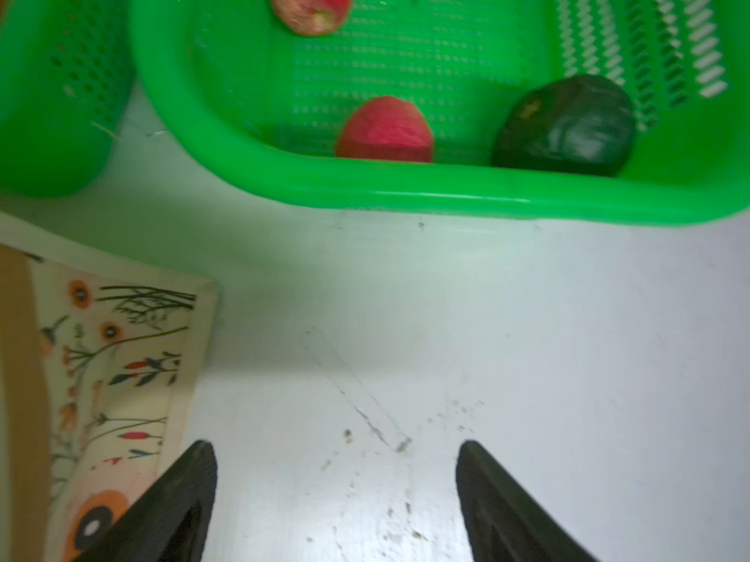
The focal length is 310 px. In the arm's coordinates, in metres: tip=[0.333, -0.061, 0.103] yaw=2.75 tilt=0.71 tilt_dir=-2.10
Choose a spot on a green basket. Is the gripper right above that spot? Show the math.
Green basket: pixel (15, 129)
Where the gripper would land: (317, 413)
Error right in the picture ≈ -0.133 m
Error up in the picture ≈ 0.118 m
Picture right, in the arm's axes = (cos(yaw), sin(yaw)) = (cos(2.75), sin(2.75)) = (-0.924, 0.382)
Picture up, in the arm's axes = (-sin(yaw), cos(yaw)) = (-0.382, -0.924)
Move = error right * picture right + error up * picture up = -0.133 * (-0.924, 0.382) + 0.118 * (-0.382, -0.924) = (0.078, -0.160) m
New position = tip + move = (0.333, -0.061) + (0.078, -0.160) = (0.411, -0.221) m
Distance to move = sqrt(0.078^2 + (-0.160)^2) = 0.178 m
Lined up (within 0.02 m)? 0.178 >= 0.02, so no
